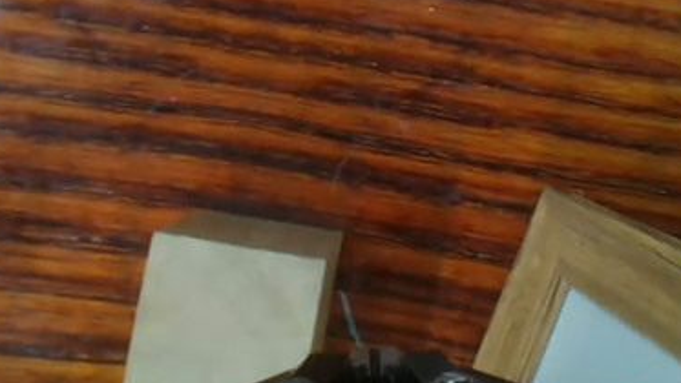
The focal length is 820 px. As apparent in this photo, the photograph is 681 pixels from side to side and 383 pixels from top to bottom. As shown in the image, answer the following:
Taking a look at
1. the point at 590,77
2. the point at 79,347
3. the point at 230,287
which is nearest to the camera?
the point at 230,287

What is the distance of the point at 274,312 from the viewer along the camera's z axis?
269mm

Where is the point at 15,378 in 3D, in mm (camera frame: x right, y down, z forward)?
(-127, 73, 341)

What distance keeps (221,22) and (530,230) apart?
144 millimetres

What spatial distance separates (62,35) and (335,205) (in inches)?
4.90

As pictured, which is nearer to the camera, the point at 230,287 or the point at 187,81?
the point at 230,287

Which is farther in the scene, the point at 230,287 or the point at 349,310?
the point at 349,310

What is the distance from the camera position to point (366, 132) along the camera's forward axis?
322 millimetres

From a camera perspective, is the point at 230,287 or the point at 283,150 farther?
the point at 283,150

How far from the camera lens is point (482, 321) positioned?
32.6cm

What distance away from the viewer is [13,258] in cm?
33.6

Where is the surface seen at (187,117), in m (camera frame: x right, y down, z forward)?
(-0.060, -0.029, 0.326)

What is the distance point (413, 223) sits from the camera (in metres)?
0.324

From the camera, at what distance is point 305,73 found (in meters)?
0.321

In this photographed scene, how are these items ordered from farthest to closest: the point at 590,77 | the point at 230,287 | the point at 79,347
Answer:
the point at 79,347, the point at 590,77, the point at 230,287

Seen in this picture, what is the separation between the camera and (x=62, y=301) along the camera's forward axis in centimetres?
33.6

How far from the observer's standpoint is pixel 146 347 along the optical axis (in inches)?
10.73

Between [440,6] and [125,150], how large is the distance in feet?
0.445

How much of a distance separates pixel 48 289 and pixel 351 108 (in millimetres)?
139

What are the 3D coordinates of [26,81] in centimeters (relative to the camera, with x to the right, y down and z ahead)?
(-12.2, -4.3, 32.8)

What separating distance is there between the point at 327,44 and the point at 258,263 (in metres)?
0.097

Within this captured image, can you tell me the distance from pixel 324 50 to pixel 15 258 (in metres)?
0.146

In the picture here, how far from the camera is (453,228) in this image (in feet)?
1.061
